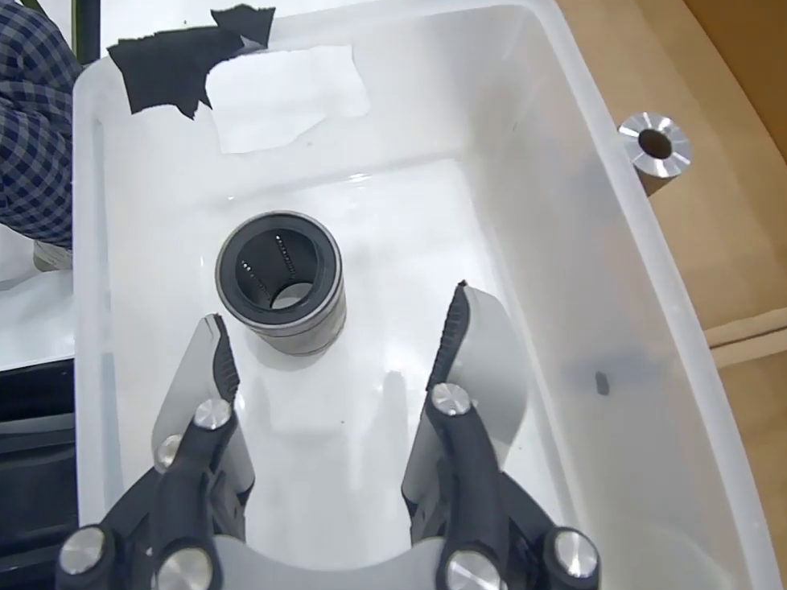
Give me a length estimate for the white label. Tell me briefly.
7.0 cm end to end.
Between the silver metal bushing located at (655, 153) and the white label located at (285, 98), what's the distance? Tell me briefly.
Approximately 18.9 cm.
